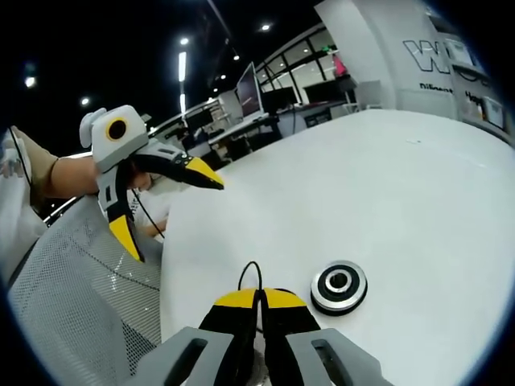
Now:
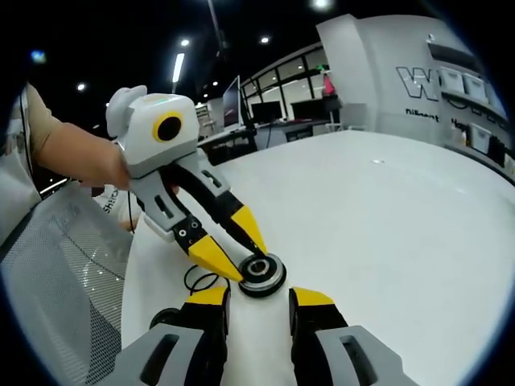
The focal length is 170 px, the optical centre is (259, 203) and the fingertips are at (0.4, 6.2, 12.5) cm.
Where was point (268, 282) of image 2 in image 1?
[350, 301]
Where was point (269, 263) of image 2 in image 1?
[350, 275]
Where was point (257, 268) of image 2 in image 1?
[336, 281]
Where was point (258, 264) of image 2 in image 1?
[337, 276]
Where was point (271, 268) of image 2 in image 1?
[354, 282]
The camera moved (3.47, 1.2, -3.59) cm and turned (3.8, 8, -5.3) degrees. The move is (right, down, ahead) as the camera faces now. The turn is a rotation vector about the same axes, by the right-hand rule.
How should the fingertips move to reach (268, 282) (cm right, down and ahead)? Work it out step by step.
In image 1: (350, 301)
Lens distortion: too large to triangulate
Depth: about 12.6 cm
Right of the camera: about 0.7 cm
Down from the camera: about 6.4 cm
From the fingertips = (right, down, depth) - fingertips = (0.7, 6.4, 12.6) - (0.4, 6.2, 12.5) = (0.3, 0.2, 0.1) cm
Between the fingers? yes
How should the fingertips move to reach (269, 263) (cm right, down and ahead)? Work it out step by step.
In image 1: (350, 275)
Lens distortion: too large to triangulate
Depth: about 14.0 cm
Right of the camera: about 0.8 cm
Down from the camera: about 5.2 cm
From the fingertips = (right, down, depth) - fingertips = (0.8, 5.2, 14.0) - (0.4, 6.2, 12.5) = (0.4, -1.0, 1.5) cm
Between the fingers? maybe
